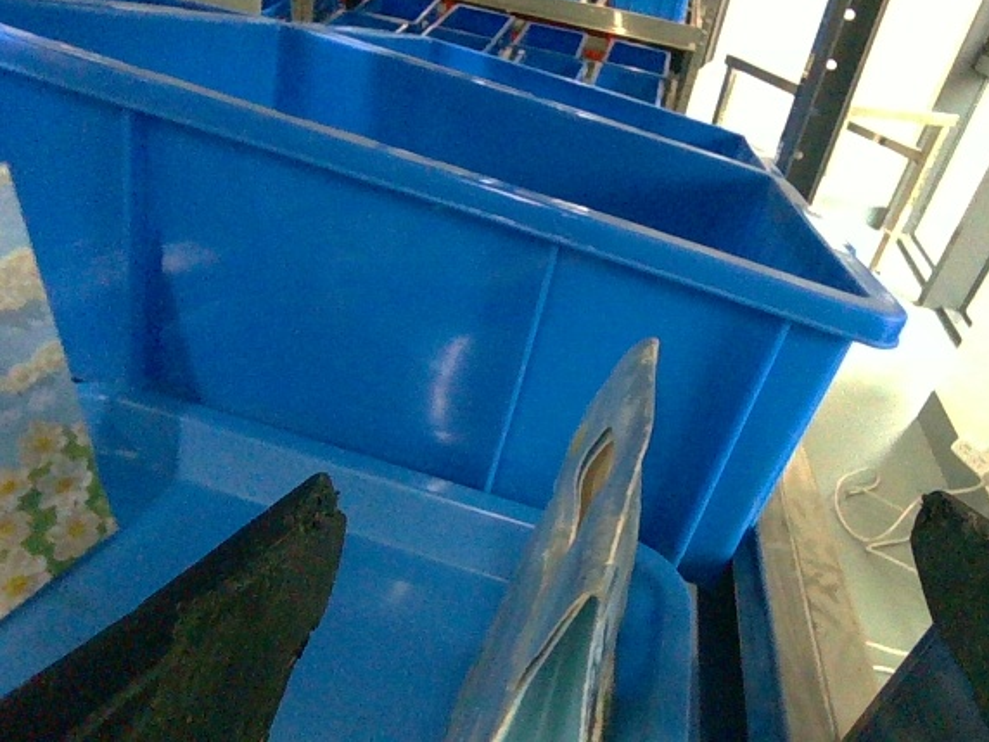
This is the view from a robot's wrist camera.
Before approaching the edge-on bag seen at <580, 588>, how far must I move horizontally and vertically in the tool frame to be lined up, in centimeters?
left by 0.7 cm; down by 3.5 cm
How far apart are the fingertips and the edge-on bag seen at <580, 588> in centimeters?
approx 3.8 cm
